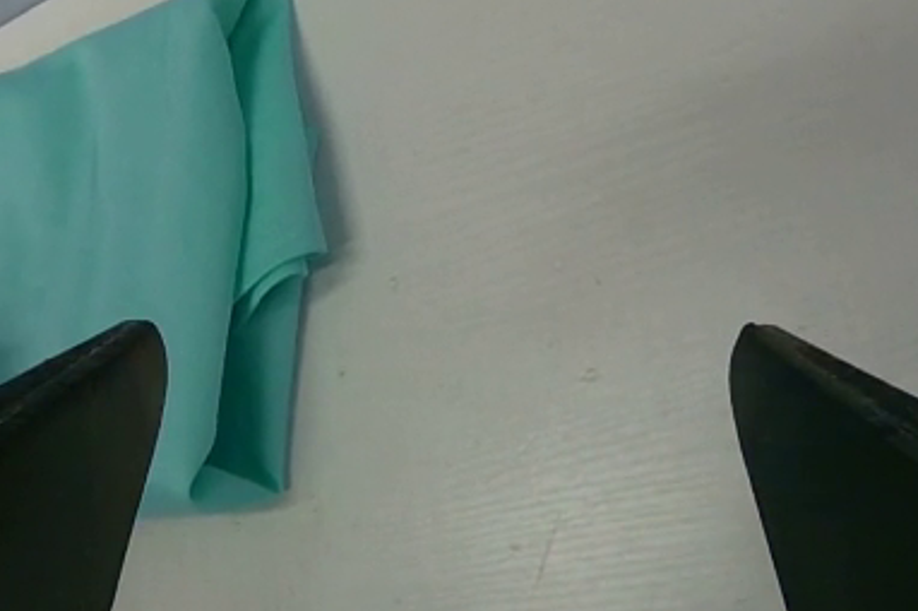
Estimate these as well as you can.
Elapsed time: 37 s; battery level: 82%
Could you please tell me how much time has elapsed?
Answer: The elapsed time is 37 seconds.
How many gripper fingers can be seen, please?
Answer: There are two gripper fingers in view.
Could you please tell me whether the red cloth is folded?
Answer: The cloth is teal, not red.
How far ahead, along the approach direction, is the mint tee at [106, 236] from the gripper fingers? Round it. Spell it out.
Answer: Seventeen centimetres
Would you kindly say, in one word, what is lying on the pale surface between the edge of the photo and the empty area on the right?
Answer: Cloth
